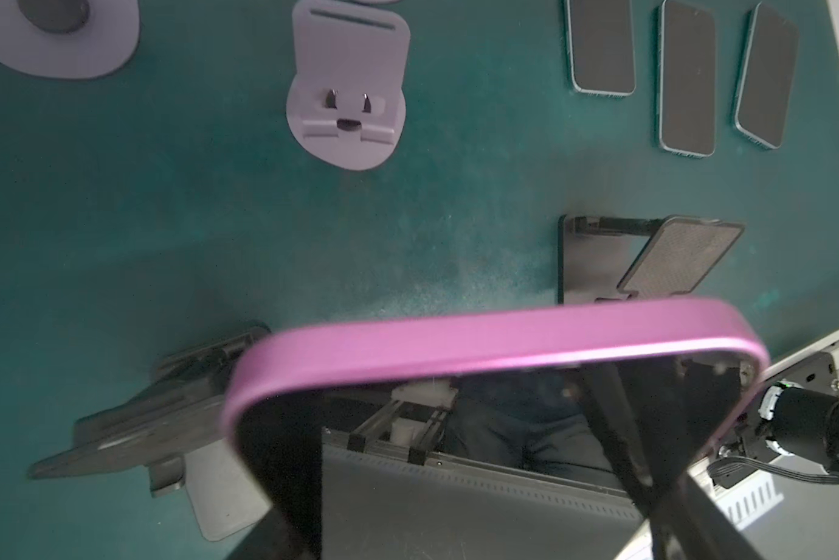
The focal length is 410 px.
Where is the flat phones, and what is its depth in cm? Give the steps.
Pixel: (686, 76)
Endpoints: (685, 155), (688, 3)
Span in pixels = √((688 - 685)² + (155 - 3)²) = 152 px
True span ≈ 14.9 cm
Distance from the camera = focal length × true span / span in pixels = 410 × 14.9 / 152 = 40.2 cm
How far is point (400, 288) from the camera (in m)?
0.31
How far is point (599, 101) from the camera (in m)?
0.39
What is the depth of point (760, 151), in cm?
45.4
